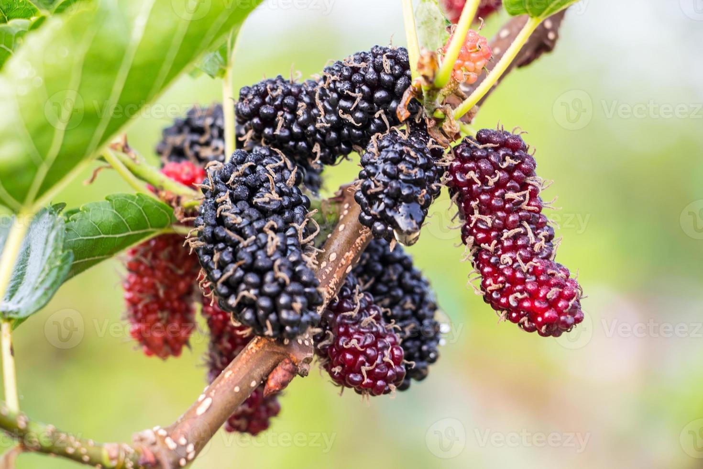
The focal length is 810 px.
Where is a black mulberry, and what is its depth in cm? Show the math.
Location: (258, 242)
Endpoints: (239, 150), (278, 335)
Span in pixels = sqrt((278 - 239)**2 + (335 - 150)**2) = 189 px
True span ~ 2.6 cm
Distance = focal length * true span / span in pixels = 810 * 2.6 / 189 = 11.1 cm
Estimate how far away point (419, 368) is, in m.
0.143
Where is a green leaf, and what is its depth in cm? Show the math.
Location: (113, 228)
Endpoints: (65, 247), (167, 205)
Span in pixels = sqrt((167 - 65)**2 + (247 - 205)**2) = 110 px
True span ~ 1.8 cm
Distance = focal length * true span / span in pixels = 810 * 1.8 / 110 = 13.3 cm
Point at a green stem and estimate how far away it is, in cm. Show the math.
Location: (498, 68)
Endpoints: (457, 118), (539, 18)
Span in pixels = sqrt((539 - 457)**2 + (118 - 18)**2) = 129 px
True span ~ 1.9 cm
Distance = focal length * true span / span in pixels = 810 * 1.9 / 129 = 11.9 cm
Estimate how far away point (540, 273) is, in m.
0.118
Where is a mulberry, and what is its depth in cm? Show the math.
Location: (512, 234)
Endpoints: (476, 136), (553, 335)
Span in pixels = sqrt((553 - 476)**2 + (335 - 136)**2) = 213 px
True span ~ 3.1 cm
Distance = focal length * true span / span in pixels = 810 * 3.1 / 213 = 11.8 cm
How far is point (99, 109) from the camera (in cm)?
9.7
